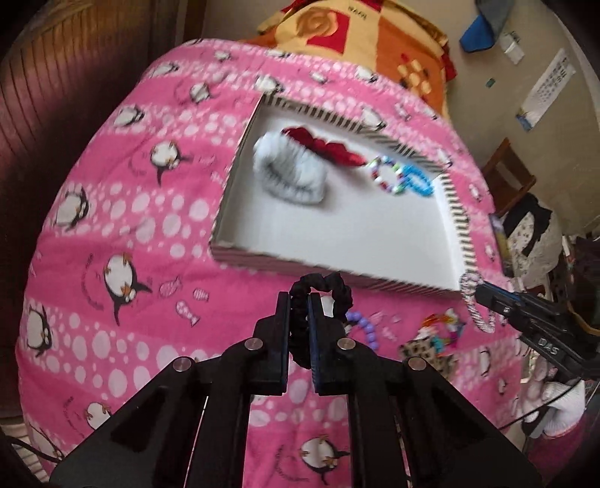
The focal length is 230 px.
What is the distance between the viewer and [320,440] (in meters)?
0.15

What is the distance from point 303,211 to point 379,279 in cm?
10.3

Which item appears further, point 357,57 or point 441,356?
point 357,57

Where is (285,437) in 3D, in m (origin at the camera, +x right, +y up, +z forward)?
(-0.009, -0.161, 0.145)

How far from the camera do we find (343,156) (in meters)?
0.25

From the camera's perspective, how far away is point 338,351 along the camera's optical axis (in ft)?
0.23

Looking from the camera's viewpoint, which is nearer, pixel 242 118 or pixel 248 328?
pixel 248 328

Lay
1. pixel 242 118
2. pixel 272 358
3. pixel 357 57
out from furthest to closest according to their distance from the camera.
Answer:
pixel 357 57
pixel 242 118
pixel 272 358

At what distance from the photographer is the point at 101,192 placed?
16.8 centimetres

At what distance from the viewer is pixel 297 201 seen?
0.764 feet

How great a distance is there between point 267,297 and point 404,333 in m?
0.15

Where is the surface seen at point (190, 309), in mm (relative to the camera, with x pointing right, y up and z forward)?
(-86, -51, 169)

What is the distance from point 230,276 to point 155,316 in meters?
0.07

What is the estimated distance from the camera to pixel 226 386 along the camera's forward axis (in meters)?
0.05

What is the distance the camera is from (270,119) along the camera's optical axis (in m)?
0.28

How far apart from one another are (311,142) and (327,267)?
0.16 metres

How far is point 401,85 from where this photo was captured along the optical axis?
42.5 centimetres
